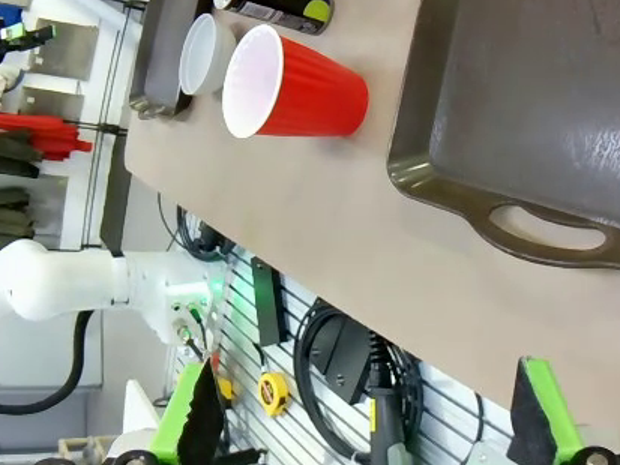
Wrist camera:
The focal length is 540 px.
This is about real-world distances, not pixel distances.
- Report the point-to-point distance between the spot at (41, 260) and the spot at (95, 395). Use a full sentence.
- A string stretched from the spot at (41, 260) to the spot at (95, 395) would measure 4.69 m.
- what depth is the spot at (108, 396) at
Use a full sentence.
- The camera depth at the spot at (108, 396) is 4.55 m.
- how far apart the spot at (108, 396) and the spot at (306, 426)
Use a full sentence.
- In the real scene, the spot at (108, 396) and the spot at (306, 426) are separated by 4.34 m, point to point.
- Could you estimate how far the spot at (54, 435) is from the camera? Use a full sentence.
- In this image, the depth of the spot at (54, 435) is roughly 4.47 m.
